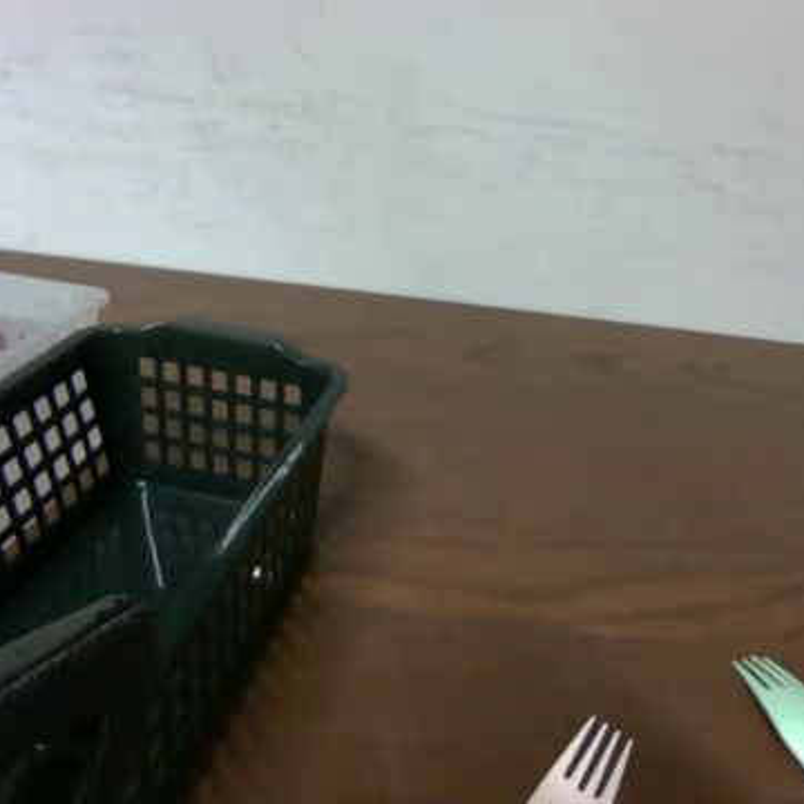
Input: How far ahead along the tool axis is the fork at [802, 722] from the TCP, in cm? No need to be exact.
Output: Still 14 centimeters.
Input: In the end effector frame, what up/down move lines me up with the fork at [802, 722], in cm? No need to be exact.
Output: That's 17 centimeters down, gripper frame.
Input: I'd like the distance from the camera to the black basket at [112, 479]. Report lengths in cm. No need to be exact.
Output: Approximately 36 centimeters.
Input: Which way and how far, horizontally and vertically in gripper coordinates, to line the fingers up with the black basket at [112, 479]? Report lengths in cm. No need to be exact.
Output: Go 19 centimeters left and 11 centimeters down.
